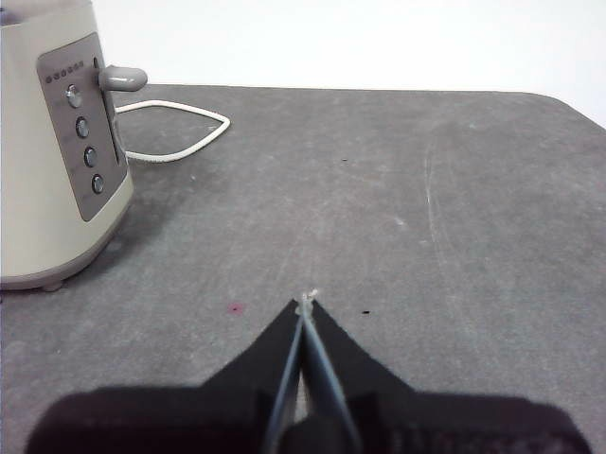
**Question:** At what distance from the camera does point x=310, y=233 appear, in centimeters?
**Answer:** Approximately 36.9 centimeters.

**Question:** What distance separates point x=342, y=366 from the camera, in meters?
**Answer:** Approximately 0.089 meters.

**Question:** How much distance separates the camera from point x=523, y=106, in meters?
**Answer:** Approximately 0.671 meters.

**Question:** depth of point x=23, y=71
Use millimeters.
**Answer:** Approximately 227 millimeters.

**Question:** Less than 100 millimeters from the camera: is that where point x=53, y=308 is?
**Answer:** Nope.

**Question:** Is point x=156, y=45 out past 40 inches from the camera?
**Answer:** Nope.

